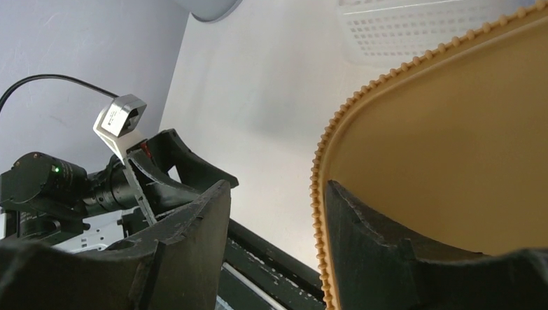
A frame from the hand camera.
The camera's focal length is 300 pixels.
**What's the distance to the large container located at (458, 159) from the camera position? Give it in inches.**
5.9in

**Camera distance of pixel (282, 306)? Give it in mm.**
523mm

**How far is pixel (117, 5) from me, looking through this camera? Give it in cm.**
74.5cm

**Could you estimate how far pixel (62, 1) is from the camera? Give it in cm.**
66.8cm

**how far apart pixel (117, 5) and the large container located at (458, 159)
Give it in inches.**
33.6in

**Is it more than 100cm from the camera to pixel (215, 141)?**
no

